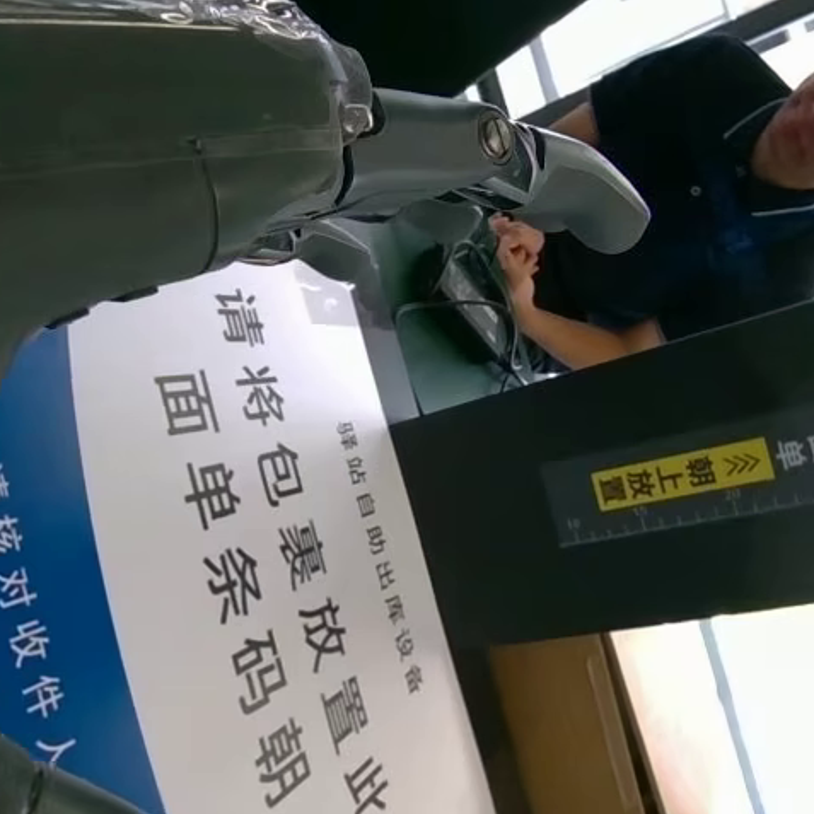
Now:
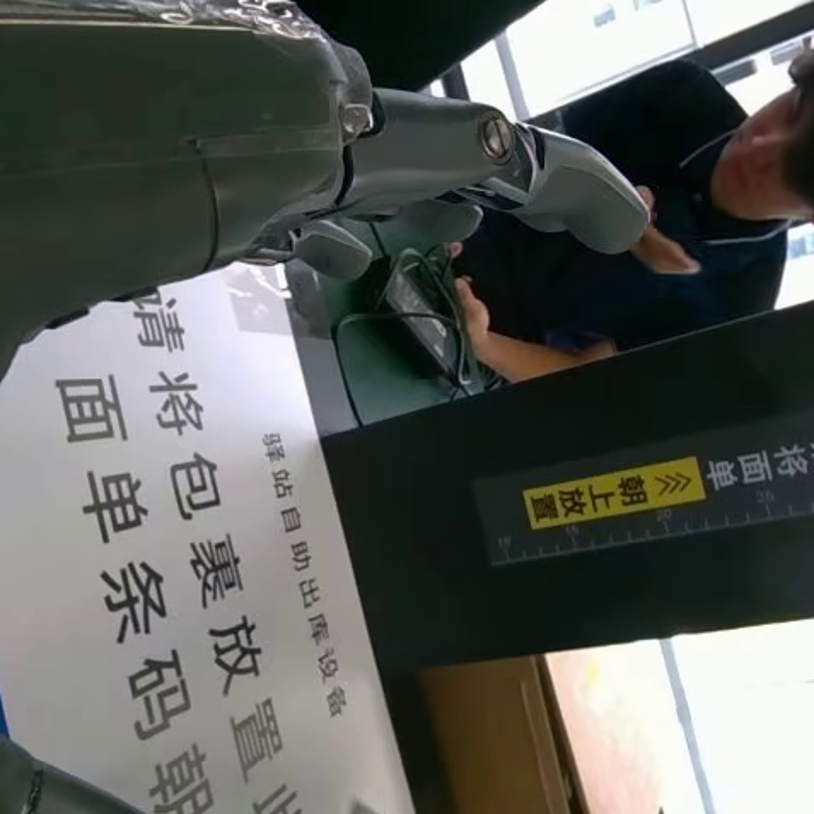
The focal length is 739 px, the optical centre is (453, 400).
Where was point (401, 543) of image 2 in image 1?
[471, 526]
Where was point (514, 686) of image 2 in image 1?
[580, 665]
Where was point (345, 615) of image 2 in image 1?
[418, 596]
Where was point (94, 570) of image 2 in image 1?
[197, 556]
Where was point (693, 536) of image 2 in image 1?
[762, 515]
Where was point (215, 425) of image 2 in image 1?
[295, 416]
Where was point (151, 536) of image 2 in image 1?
[244, 523]
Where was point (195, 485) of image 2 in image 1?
[280, 473]
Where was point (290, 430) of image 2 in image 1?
[362, 419]
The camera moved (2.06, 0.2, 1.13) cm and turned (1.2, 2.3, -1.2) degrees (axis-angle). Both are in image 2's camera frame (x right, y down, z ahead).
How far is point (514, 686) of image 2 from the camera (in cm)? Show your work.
Same point in image 1: (580, 665)
Lens distortion: small
Corrected for the turn = (580, 665) rotated by (-1.2, -2.3, 1.2) degrees = (545, 683)
Disparity in x = 545 - 514 = 31 px
Pixels from centre = 545 - 453 = 92 px
Depth = (focal length * move right - pixels from centre * move ahead) / disparity = (739 * 2.06 - 92 * 1.13) / 31 = (1522.34 - 103.96) / 31 = 1418.38 / 31 = 45.8 cm
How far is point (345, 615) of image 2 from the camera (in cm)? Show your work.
Same point in image 1: (418, 596)
Lens distortion: small
Corrected for the turn = (418, 596) rotated by (-1.2, -2.3, 1.2) degrees = (384, 612)
Disparity in x = 384 - 345 = 39 px
Pixels from centre = 384 - 453 = -69 px
Depth = (focal length * move right - pixels from centre * move ahead) / disparity = (739 * 2.06 - (-69) * 1.13) / 39 = (1522.34 - (-77.97)) / 39 = 1600.31 / 39 = 41.0 cm
